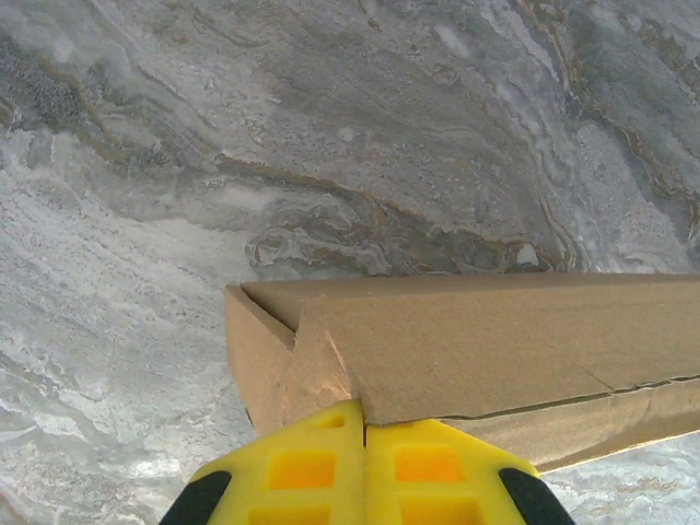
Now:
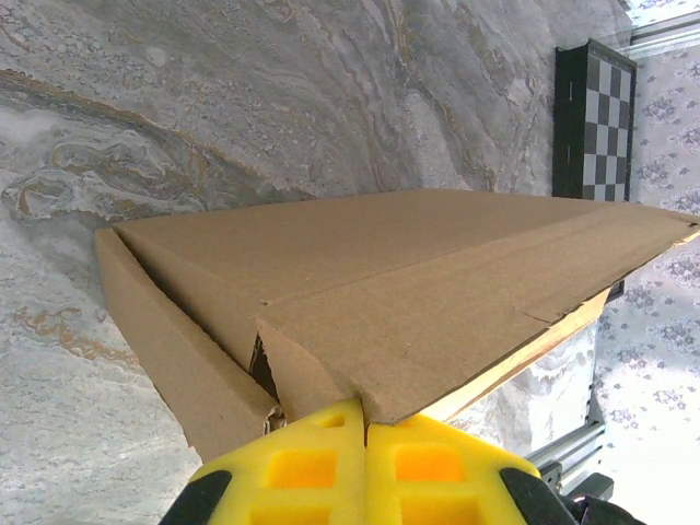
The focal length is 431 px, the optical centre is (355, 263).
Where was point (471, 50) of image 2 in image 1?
[663, 65]
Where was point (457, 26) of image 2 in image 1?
[642, 44]
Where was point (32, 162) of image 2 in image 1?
[263, 224]
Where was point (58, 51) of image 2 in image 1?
[281, 144]
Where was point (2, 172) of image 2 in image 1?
[246, 233]
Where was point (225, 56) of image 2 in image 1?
[399, 123]
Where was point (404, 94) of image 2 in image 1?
[576, 127]
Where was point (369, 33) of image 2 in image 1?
[535, 75]
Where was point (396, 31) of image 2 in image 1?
[565, 67]
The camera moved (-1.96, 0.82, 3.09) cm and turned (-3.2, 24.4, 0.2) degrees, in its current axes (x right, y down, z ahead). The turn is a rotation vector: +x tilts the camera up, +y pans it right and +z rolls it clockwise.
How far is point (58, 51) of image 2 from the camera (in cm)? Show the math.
In image 1: (281, 144)
Lens distortion: small
Corrected for the turn = (281, 144) rotated by (3.2, -24.4, -0.2) degrees = (58, 92)
Shift in y = 92 - 51 = 41 px
Pixels from centre = 92 - 263 = -171 px
Depth = (focal length * move down - pixels from centre * move ahead) / shift = (431 * 0.82 - (-171) * 3.09) / 41 = (353.42 - (-528.39)) / 41 = 881.81 / 41 = 21.5 cm
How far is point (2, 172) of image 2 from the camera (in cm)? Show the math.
In image 1: (246, 233)
Lens distortion: small
Corrected for the turn = (246, 233) rotated by (3.2, -24.4, -0.2) degrees = (9, 199)
Shift in y = 199 - 172 = 27 px
Pixels from centre = 199 - 263 = -64 px
Depth = (focal length * move down - pixels from centre * move ahead) / shift = (431 * 0.82 - (-64) * 3.09) / 27 = (353.42 - (-197.76)) / 27 = 551.18 / 27 = 20.4 cm
